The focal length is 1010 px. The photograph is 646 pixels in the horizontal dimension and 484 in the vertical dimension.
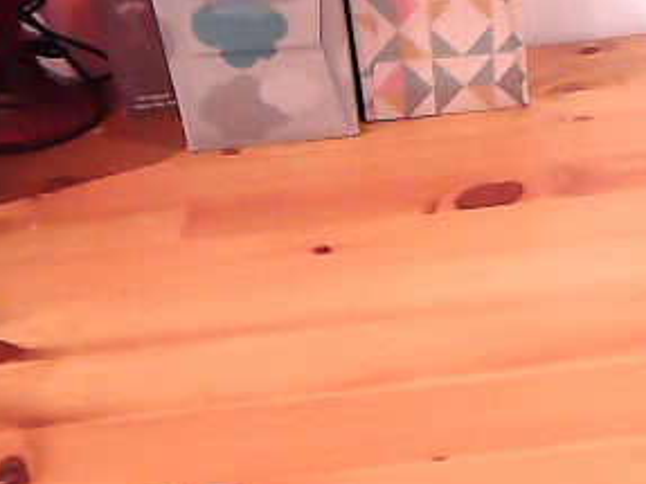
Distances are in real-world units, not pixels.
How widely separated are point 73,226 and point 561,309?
27.3cm

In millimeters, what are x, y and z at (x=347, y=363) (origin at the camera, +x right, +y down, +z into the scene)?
(10, 49, 407)

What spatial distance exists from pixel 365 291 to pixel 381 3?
20.9 centimetres

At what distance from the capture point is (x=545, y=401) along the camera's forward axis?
1.192 ft

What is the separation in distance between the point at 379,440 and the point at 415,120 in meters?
0.303

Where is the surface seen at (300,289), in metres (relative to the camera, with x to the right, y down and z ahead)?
(-0.010, 0.021, 0.466)

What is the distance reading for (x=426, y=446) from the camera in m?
0.352

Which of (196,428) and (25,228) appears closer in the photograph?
(196,428)

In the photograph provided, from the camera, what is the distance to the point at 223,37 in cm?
59.5

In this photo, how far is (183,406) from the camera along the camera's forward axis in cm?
39.9

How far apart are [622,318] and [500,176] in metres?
0.154

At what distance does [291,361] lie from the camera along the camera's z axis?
16.36 inches

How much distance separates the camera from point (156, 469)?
36.8 centimetres

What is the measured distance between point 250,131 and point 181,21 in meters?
0.071

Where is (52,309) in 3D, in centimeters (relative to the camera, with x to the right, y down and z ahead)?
(-12.2, 3.2, 48.4)

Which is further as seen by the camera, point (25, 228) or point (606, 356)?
point (25, 228)

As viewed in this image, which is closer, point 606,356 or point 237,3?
point 606,356

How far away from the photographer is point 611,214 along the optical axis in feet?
1.578

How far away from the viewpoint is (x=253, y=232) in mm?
524

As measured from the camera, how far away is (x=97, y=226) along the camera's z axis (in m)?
0.557

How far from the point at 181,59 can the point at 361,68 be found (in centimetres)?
10.1
